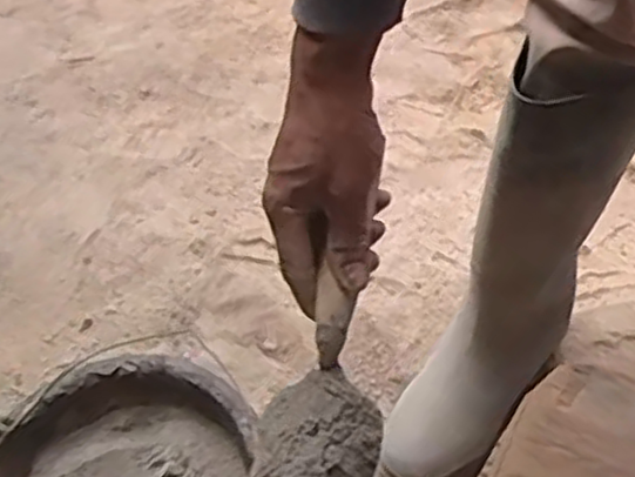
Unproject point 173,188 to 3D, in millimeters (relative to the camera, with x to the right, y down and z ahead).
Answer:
(-184, -65, 1149)

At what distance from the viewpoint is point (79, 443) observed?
77.2 centimetres

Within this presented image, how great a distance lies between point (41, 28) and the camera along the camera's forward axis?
144.3cm

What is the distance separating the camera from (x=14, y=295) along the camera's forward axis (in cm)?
106.2

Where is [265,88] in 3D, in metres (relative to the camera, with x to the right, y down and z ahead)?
(-0.071, -0.225, 1.299)

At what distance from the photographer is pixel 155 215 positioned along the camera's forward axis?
1105 millimetres

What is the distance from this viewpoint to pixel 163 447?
29.23 inches

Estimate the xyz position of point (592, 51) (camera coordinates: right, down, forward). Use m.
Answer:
(0.197, -0.133, 0.585)

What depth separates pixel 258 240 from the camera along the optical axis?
1.04m

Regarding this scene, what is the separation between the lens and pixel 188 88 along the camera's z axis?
1.32 metres

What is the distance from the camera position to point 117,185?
115.3 cm

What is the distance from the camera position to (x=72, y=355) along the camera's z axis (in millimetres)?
989
